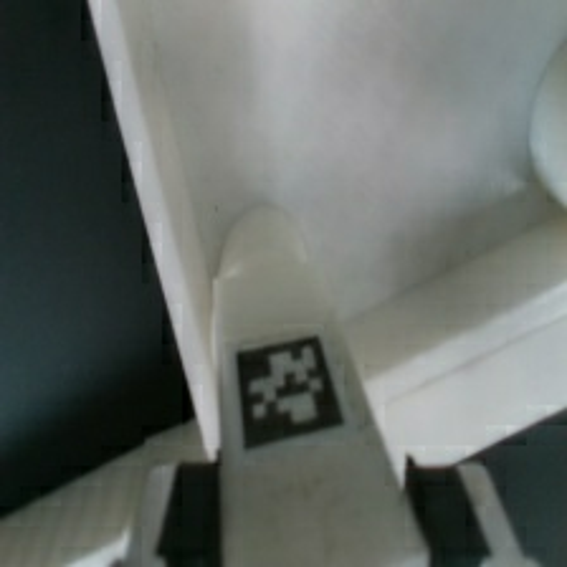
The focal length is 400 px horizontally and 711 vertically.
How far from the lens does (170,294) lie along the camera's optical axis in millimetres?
118

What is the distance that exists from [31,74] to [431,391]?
0.463ft

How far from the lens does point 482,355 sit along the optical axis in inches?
5.04

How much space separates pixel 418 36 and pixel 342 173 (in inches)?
1.36

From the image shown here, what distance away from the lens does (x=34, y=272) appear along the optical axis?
144mm

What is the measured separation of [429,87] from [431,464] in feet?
0.234

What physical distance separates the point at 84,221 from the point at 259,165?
0.062 m

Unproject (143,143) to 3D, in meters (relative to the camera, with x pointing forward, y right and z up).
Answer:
(0.109, -0.039, 0.021)

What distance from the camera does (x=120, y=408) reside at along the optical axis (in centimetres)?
15.8

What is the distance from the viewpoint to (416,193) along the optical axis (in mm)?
143

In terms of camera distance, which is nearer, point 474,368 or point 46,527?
point 474,368

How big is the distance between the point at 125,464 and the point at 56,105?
0.079 metres

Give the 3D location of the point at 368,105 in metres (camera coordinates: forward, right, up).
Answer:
(0.135, 0.027, 0.033)

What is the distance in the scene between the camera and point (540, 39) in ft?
0.438

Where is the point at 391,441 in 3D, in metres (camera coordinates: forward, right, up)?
(0.132, 0.034, -0.030)

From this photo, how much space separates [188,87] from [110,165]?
0.105 ft

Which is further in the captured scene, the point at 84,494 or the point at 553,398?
the point at 84,494

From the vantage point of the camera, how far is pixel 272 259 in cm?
10.5

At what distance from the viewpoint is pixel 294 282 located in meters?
0.098

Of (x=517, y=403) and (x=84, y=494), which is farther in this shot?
(x=84, y=494)

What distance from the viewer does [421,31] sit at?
0.131m
